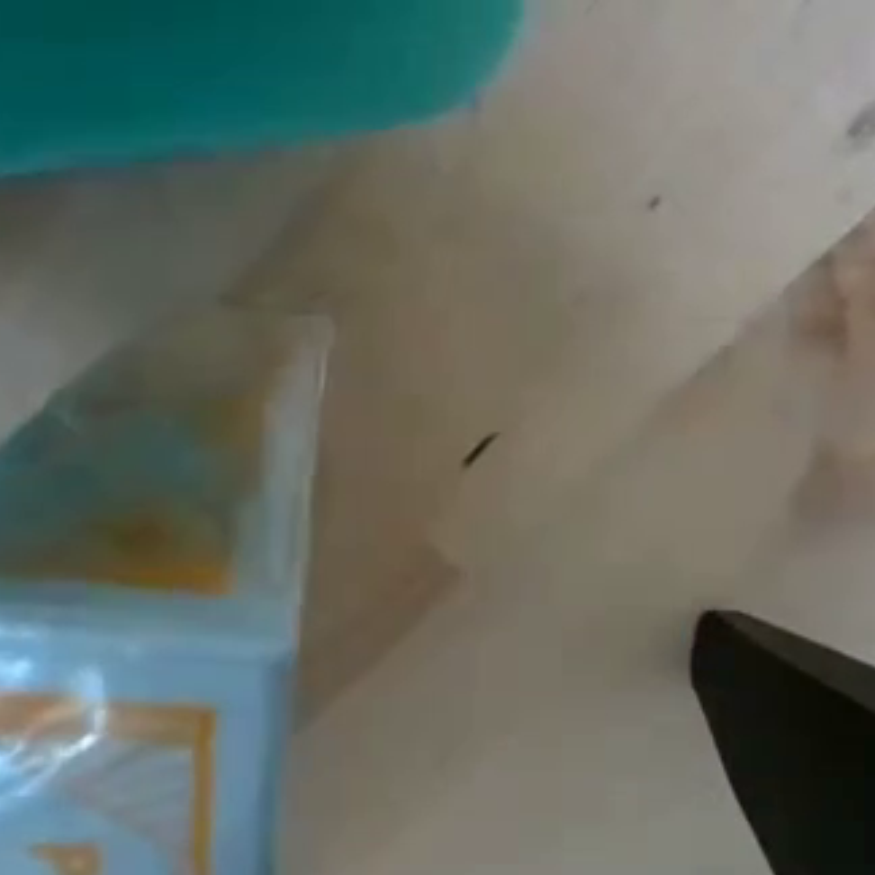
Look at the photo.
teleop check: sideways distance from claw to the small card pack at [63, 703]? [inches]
Estimate: 1.0 inches to the left.
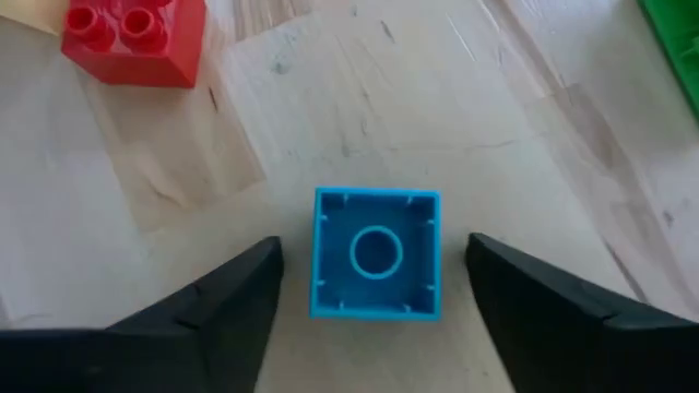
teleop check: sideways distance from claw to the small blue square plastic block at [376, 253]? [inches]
Estimate: 0.1 inches to the left.
